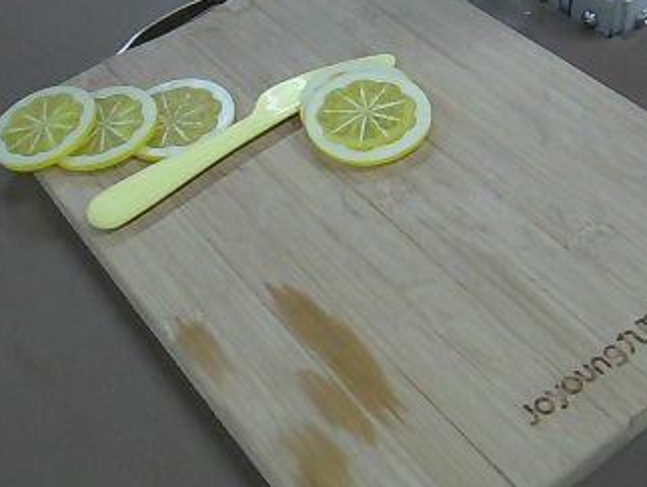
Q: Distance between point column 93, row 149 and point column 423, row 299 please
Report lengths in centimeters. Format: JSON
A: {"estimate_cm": 18.2}
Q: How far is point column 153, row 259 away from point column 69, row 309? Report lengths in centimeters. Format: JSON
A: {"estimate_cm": 4.7}
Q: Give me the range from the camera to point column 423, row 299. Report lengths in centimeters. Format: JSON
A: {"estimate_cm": 37.4}
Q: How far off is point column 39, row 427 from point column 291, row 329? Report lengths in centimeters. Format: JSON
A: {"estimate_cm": 11.2}
